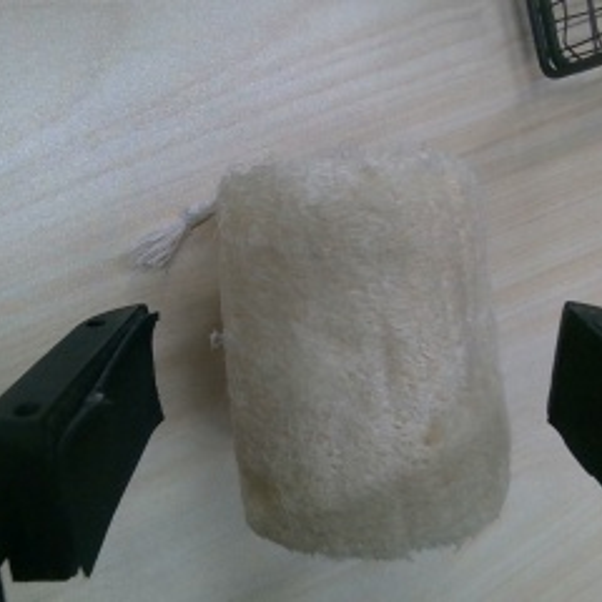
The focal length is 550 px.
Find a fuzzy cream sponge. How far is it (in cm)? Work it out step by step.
Pixel: (369, 420)
Edge pixels: (338, 151), (385, 558)
Apparent size = sqrt((385 - 338)**2 + (558 - 151)**2) = 410 px
Real size ~ 7.7 cm
Distance from the camera = focal length * real size / apparent size = 550 * 7.7 / 410 = 10.3 cm
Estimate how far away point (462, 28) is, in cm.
16.1
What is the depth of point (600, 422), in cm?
8.6
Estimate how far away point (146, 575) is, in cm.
15.8
